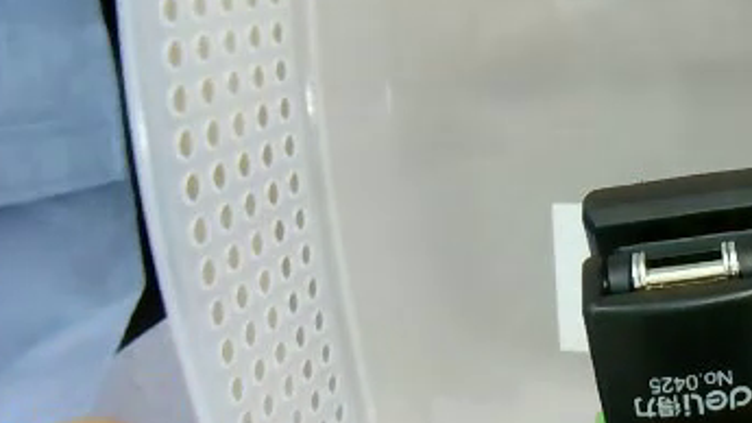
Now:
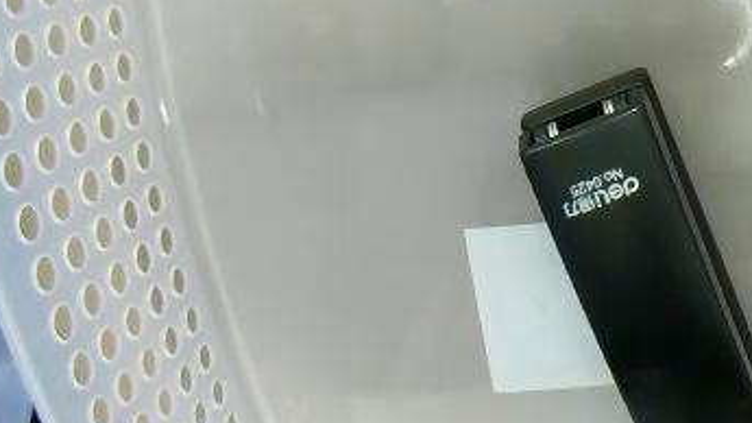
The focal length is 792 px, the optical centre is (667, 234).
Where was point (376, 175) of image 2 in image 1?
[483, 150]
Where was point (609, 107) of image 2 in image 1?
moved
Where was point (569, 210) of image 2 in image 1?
moved
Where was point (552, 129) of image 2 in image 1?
moved
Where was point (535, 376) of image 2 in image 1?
hidden
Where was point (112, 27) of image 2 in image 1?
out of view
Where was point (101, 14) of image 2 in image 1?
out of view
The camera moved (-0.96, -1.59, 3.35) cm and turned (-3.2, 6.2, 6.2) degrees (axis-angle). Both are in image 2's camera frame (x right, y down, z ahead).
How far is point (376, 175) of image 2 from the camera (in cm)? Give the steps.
Match in image 1: (483, 150)
Lens distortion: too large to triangulate
Depth ≈ 19.4 cm
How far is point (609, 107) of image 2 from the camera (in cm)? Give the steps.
Match in image 1: it moved, so can't triangulate
Depth ≈ 16.0 cm
